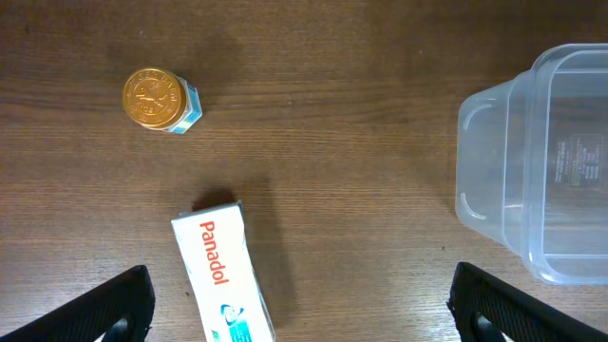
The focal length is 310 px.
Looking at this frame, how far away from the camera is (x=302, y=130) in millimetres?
256

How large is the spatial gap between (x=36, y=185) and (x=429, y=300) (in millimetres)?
344

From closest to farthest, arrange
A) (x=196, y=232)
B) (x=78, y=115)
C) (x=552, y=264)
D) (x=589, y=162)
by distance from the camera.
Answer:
(x=552, y=264)
(x=196, y=232)
(x=78, y=115)
(x=589, y=162)

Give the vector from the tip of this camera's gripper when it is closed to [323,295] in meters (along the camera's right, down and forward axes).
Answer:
(0.017, 0.073, 0.171)

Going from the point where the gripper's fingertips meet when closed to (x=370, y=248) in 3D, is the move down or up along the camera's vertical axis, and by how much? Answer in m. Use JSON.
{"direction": "down", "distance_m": 0.032}

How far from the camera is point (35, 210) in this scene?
24.8cm

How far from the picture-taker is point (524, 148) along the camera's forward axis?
170 mm

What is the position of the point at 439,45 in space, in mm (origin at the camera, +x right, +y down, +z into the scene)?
(113, -107, 259)

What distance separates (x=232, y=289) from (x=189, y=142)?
120mm

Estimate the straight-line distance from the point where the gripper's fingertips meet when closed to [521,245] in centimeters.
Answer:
14.5

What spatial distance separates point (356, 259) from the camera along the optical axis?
0.872 feet

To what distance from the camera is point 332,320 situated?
26.8 cm

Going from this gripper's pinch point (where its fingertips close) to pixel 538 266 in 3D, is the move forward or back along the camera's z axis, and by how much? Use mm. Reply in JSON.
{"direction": "forward", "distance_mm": 73}

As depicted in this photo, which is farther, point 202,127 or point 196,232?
point 202,127

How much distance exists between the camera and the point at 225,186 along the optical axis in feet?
0.838

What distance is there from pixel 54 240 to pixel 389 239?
278 millimetres

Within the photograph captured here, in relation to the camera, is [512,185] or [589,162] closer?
[512,185]

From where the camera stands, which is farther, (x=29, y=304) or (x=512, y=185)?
(x=29, y=304)

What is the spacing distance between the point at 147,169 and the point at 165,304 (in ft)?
0.376

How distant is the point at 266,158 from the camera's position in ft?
0.840

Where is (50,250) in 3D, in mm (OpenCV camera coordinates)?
(-209, 64, 250)

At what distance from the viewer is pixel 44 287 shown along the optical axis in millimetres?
252

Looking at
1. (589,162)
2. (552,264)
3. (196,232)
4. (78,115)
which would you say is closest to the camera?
(552,264)

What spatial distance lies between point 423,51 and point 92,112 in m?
0.276

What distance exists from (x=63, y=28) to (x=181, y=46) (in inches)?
3.65

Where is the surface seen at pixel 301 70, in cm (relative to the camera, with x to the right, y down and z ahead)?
(-0.3, -8.3, 25.4)

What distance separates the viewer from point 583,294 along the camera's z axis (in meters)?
0.281
